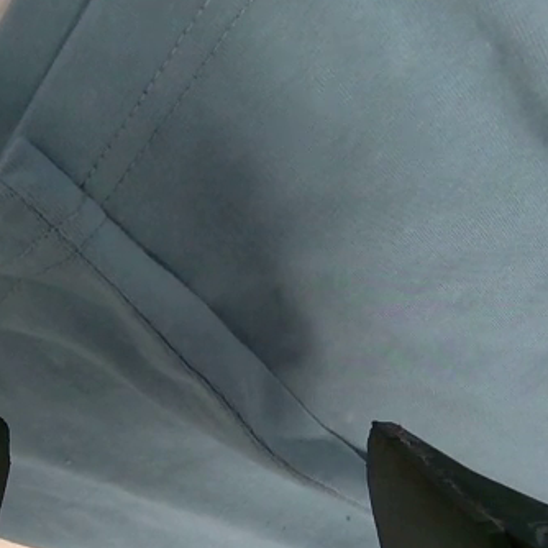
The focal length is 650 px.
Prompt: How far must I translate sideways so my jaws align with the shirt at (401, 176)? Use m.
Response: Right: 0.047 m

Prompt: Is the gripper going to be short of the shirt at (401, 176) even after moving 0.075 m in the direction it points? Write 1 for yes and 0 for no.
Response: 0

